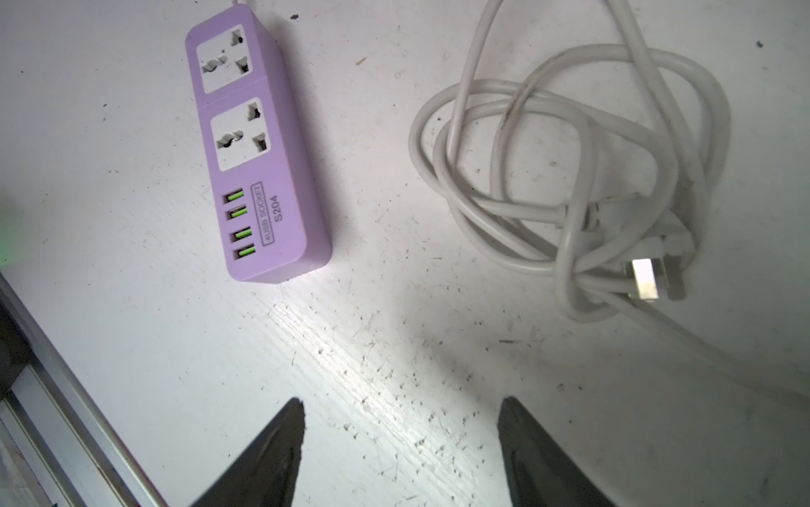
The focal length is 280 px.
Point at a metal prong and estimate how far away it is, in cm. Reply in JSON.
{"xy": [642, 265], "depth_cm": 12.6}
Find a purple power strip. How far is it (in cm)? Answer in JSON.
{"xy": [276, 245], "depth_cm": 15.2}
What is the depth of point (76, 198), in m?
0.221
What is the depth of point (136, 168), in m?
0.214
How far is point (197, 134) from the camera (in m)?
0.208
